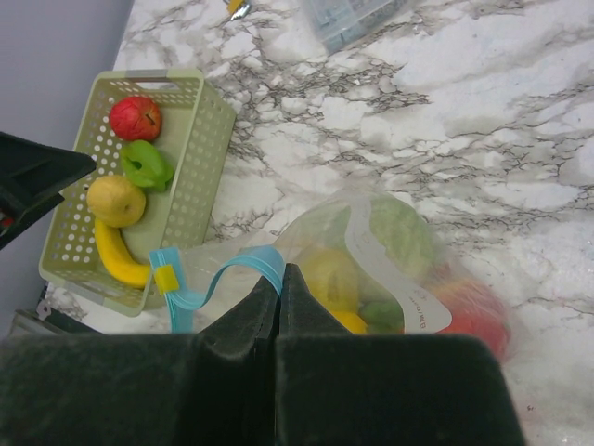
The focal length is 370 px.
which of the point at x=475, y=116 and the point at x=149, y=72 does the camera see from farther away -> Farther: the point at x=149, y=72
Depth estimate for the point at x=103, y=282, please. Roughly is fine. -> It's 50 cm away.
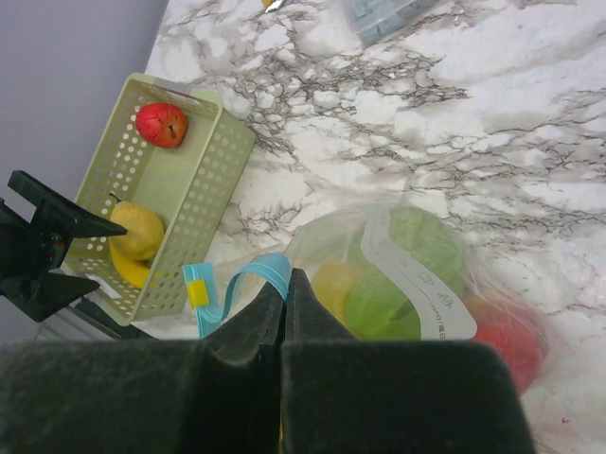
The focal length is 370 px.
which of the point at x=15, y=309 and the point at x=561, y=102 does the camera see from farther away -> Farther: the point at x=15, y=309
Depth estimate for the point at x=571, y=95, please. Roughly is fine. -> It's 33 cm away.
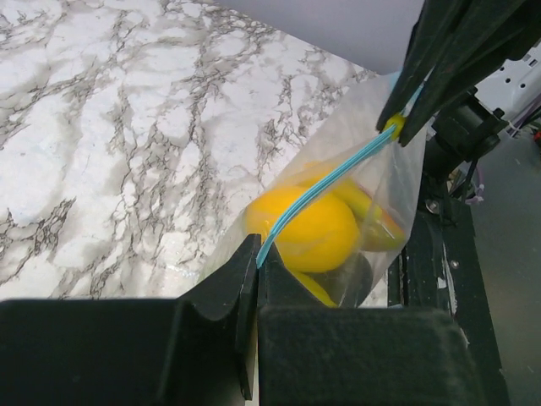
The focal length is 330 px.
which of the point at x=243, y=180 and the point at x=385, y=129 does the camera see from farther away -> Farther: the point at x=243, y=180
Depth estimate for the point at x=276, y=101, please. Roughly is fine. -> It's 56 cm away.
